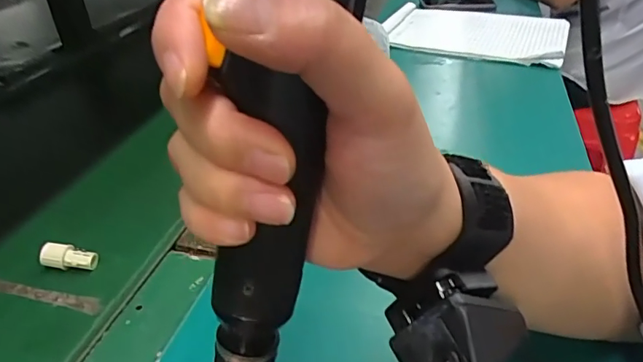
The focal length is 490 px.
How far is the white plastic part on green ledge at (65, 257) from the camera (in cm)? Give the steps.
Opposite edges: (39, 254), (98, 260)
Physical size ~ 4.8 cm
Apparent size = sqrt((98 - 39)**2 + (260 - 254)**2) = 59 px
Distance = focal length * physical size / apparent size = 490 * 4.8 / 59 = 39.9 cm
